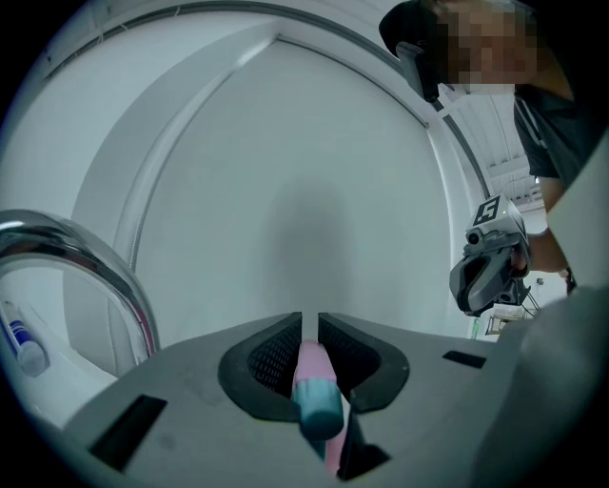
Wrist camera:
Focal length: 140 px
1. Let me know the depth of the spot at pixel <285, 180>. (Unit: centimeters)
39.2 cm, roughly.
2. What's the camera depth reading for the spot at pixel <403, 287>? (Unit: centimeters)
I'd estimate 52.9 cm.
3. Depth of the spot at pixel <297, 231> from the viewer? (Unit: centimeters)
Roughly 38.8 cm.
4. What's the camera depth reading for the spot at pixel <394, 189>? (Unit: centimeters)
Maybe 55.7 cm.
5. Okay, the spot at pixel <431, 252> versus the spot at pixel <365, 283>: which one's closer to the camera?
The spot at pixel <365, 283> is in front.
6. Estimate depth: the spot at pixel <375, 132>. (Unit: centimeters)
About 57.2 cm.
7. Compute the norm of the vector from the spot at pixel <365, 283> to the spot at pixel <285, 180>. (Unit: centimeters)
Around 41.3 cm.
